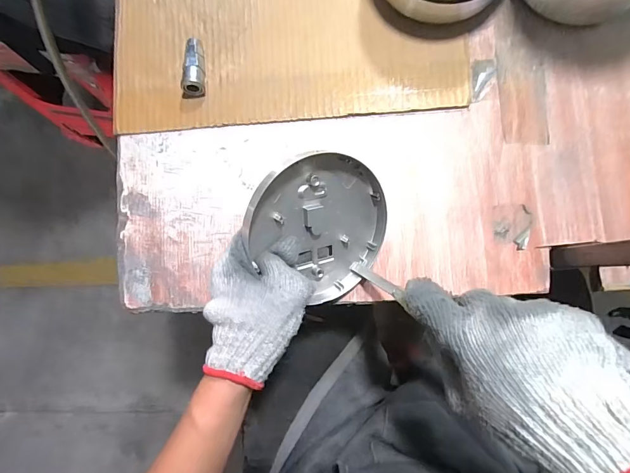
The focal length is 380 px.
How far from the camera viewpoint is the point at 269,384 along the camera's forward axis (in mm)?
459

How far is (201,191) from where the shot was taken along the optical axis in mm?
393

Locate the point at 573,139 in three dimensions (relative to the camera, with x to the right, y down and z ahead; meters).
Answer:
(0.259, -0.097, 0.375)

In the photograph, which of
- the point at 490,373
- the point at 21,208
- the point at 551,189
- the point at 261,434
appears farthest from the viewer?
the point at 21,208

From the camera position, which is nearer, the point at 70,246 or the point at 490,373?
the point at 490,373

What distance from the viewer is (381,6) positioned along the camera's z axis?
395 millimetres

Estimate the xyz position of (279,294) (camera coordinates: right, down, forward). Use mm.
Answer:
(-28, 45, 293)

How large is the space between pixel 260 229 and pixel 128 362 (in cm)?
91.9

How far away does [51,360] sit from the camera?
103.4 cm

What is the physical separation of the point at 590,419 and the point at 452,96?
0.300 metres

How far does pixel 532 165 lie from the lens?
0.375 metres

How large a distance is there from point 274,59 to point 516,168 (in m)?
0.273

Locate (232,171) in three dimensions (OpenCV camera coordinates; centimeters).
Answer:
(-8.7, -6.8, 39.3)

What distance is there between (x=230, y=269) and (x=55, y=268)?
1.051 metres

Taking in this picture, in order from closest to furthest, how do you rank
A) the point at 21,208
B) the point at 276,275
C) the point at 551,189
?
the point at 276,275, the point at 551,189, the point at 21,208

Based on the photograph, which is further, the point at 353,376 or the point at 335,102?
the point at 353,376

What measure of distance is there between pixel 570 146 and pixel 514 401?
284mm

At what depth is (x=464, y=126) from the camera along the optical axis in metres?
0.383

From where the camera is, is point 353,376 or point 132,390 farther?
point 132,390

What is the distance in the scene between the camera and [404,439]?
0.398 metres

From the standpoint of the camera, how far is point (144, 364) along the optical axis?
1.029 m

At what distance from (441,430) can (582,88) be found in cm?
37.9

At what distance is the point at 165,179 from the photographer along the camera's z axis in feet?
1.305
